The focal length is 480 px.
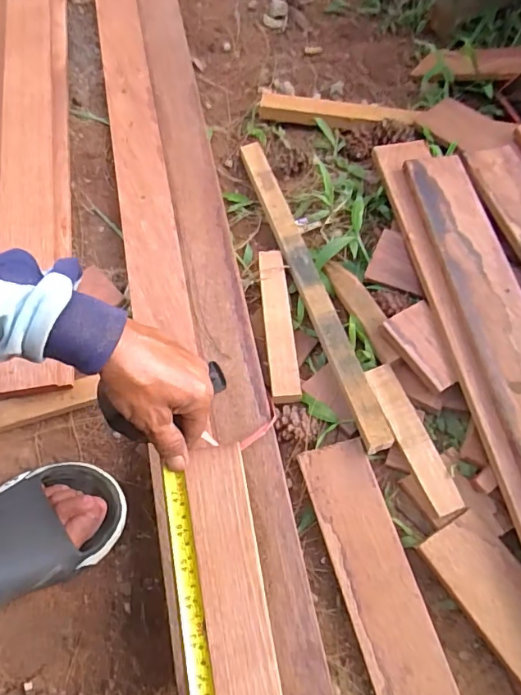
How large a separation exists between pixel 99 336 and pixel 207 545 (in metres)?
0.177

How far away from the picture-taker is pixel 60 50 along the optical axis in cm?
72.7

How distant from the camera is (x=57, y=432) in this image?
1.608ft

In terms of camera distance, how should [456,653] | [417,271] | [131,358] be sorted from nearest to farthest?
1. [131,358]
2. [456,653]
3. [417,271]

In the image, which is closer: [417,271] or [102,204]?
[417,271]

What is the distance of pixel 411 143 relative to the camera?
0.640 m

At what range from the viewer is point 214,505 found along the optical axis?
1.183 feet

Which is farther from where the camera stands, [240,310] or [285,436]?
[240,310]

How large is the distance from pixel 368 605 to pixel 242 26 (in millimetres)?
861

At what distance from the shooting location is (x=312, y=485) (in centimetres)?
45.5

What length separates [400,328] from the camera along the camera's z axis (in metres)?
0.503

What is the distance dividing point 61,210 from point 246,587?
48.4cm

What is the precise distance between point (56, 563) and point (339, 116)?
658 millimetres

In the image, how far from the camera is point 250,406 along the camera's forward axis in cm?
48.7

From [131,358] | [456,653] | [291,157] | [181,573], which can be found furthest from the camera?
[291,157]

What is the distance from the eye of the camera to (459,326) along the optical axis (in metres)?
0.503

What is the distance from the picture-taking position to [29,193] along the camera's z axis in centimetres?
58.7

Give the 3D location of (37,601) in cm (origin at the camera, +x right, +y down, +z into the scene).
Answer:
(-21.0, 23.9, 41.7)

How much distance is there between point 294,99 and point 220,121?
0.109m

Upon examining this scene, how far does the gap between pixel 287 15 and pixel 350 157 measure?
34.2 cm

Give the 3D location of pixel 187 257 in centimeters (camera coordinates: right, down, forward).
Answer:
(-9.0, -10.7, 57.7)

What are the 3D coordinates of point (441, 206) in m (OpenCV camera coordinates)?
(0.200, -0.156, 0.565)
